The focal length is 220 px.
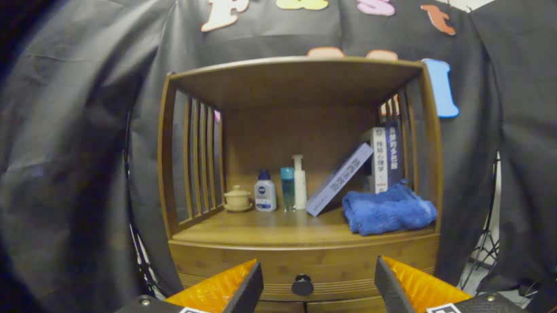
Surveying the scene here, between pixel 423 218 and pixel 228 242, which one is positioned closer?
pixel 423 218

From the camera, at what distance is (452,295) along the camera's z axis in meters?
0.060

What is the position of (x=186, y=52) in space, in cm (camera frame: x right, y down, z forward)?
(-42.5, -52.3, 81.4)

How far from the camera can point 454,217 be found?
2.345 feet

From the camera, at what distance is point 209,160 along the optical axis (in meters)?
0.678

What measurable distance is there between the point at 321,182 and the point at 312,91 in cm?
33.6

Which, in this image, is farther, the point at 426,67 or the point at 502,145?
the point at 502,145

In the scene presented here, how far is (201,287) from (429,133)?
0.455m

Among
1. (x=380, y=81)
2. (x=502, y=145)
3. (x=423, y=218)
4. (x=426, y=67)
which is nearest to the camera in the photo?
(x=423, y=218)

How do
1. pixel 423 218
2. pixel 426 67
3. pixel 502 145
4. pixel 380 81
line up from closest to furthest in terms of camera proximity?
pixel 423 218 → pixel 426 67 → pixel 380 81 → pixel 502 145

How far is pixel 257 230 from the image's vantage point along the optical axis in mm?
458

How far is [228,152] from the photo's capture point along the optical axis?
2.527 ft

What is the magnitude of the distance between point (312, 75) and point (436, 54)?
77.5cm

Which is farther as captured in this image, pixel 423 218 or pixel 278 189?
pixel 278 189

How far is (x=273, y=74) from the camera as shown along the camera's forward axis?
1.562 ft

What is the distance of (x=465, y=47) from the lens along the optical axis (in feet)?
2.417

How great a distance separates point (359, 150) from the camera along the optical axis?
553 millimetres

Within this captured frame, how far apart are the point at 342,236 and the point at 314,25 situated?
91.9 centimetres

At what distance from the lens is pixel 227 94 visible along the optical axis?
598mm

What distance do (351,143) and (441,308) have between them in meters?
0.708

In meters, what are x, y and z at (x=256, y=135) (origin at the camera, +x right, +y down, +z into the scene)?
(-0.078, -0.085, 0.765)

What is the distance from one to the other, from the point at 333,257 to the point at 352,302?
0.135 m

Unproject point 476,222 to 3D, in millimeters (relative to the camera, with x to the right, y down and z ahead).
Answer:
(942, 348, 716)
